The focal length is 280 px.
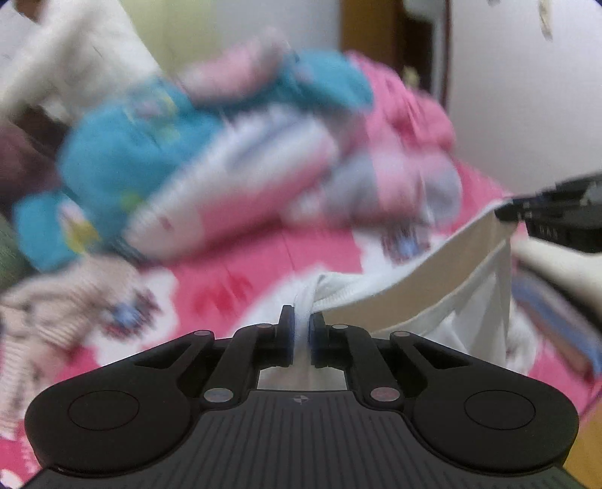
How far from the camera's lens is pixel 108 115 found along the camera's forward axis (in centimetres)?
44.5

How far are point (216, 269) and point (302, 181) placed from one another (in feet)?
0.824

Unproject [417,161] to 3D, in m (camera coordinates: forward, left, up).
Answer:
(0.640, -0.292, 0.228)

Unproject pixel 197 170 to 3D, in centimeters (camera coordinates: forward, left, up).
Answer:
(46.1, 18.6, 14.4)

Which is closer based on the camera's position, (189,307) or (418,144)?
(189,307)

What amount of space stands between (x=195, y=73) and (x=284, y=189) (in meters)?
0.381

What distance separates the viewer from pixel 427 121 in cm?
86.4

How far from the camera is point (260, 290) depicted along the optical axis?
504mm

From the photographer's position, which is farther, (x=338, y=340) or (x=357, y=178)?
(x=357, y=178)

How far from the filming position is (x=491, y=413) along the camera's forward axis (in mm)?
47

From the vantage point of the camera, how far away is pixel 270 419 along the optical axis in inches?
2.13

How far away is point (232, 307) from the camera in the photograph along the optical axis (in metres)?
0.476

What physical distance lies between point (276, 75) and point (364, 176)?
294 millimetres

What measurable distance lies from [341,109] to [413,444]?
60.8 centimetres

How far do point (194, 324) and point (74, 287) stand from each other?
0.243 m

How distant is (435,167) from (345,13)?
1.803m

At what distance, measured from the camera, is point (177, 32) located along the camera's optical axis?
1.263 meters

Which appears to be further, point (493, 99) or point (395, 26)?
point (395, 26)

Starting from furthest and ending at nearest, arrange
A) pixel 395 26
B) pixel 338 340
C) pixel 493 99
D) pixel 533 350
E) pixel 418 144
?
pixel 395 26 → pixel 493 99 → pixel 418 144 → pixel 533 350 → pixel 338 340

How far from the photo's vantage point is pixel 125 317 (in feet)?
1.479

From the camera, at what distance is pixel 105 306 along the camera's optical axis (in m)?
0.430

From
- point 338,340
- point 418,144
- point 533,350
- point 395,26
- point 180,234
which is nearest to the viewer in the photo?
point 338,340

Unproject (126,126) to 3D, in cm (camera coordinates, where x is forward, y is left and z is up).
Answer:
(45.7, 36.5, 26.1)
